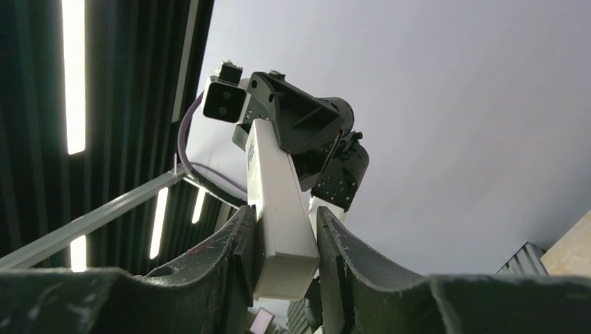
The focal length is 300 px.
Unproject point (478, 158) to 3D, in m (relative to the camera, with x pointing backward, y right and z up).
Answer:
(-0.659, 0.403, 0.024)

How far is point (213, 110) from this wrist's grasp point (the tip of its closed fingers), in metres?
0.22

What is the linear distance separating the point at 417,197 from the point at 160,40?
7.155 feet

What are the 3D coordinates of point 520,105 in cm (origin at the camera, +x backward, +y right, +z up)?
(-59.5, 45.0, 12.7)

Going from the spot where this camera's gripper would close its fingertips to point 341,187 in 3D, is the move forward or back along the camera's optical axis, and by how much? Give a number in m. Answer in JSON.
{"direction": "forward", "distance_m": 0.236}

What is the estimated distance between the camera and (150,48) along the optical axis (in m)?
2.09

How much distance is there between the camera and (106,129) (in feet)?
6.75

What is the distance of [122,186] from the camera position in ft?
7.72

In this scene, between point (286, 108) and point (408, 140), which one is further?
point (408, 140)

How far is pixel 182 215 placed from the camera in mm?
3416

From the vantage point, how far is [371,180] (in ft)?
2.52

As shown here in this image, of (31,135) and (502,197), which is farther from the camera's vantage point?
(31,135)

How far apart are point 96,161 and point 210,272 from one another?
2.44 m

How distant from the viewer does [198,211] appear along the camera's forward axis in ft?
11.61

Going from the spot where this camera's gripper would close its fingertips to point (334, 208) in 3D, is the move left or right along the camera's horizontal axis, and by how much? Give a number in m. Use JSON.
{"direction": "right", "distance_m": 0.057}

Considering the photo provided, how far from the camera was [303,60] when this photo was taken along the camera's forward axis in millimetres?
719

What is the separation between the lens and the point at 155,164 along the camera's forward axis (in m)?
2.58

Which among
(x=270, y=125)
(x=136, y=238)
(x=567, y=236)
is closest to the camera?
(x=270, y=125)

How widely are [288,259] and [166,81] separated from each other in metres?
2.57

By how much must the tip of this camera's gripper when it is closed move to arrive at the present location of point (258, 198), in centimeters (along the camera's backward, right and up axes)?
(-1.6, -1.6, 0.4)

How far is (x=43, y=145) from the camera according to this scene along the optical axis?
1805 mm

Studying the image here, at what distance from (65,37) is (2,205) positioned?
1.03 m

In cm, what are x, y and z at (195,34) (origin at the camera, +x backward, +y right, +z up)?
(-239.4, -80.1, 107.7)

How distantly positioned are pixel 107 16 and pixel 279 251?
2199mm

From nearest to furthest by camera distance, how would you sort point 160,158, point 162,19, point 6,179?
point 6,179
point 162,19
point 160,158

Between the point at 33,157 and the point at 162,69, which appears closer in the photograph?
the point at 33,157

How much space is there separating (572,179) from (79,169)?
8.104 ft
